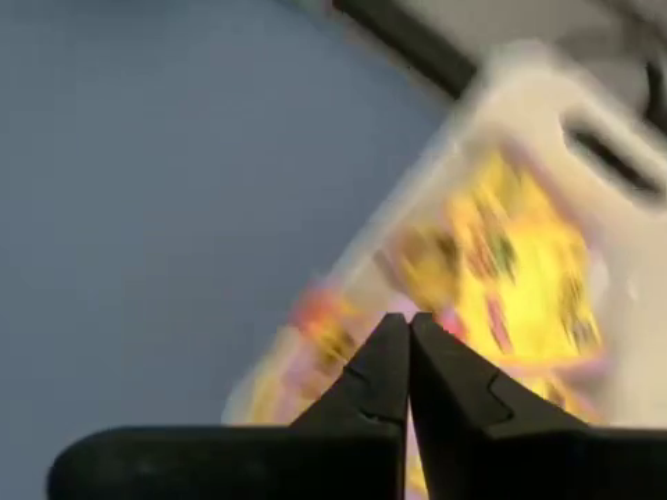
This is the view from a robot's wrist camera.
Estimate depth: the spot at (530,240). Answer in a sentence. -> The spot at (530,240) has a depth from the camera of 0.186 m.
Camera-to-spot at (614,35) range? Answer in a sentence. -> From the viewpoint of this photo, the spot at (614,35) is 0.261 m away.
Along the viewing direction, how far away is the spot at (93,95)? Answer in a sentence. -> In camera coordinates, the spot at (93,95) has a depth of 0.228 m.
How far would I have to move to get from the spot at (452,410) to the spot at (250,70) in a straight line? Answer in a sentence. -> A straight line from the spot at (452,410) to the spot at (250,70) would be 0.216 m long.
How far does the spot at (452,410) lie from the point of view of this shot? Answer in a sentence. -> The spot at (452,410) has a depth from the camera of 0.066 m.
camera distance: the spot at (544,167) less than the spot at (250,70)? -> Yes
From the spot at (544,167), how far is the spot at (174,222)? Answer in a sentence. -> A string stretched from the spot at (544,167) to the spot at (174,222) would measure 0.176 m.
